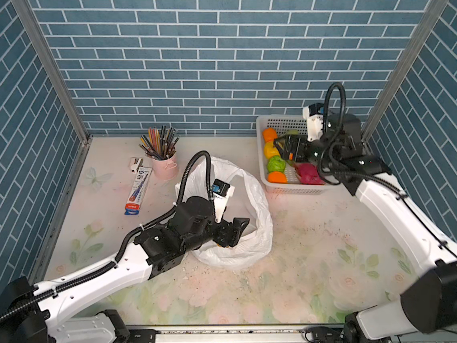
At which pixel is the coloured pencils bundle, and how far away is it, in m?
(154, 142), 1.030 m
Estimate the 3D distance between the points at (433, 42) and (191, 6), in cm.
73.7
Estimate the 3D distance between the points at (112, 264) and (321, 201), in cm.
76.6
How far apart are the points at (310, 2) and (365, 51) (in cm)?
27.4
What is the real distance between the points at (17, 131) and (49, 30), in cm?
33.9
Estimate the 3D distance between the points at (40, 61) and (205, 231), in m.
0.805
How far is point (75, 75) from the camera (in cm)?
105.4
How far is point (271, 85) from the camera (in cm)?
108.8
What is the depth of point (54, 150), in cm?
105.1
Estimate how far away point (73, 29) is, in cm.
92.3
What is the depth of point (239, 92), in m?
1.103
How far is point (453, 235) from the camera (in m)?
0.815
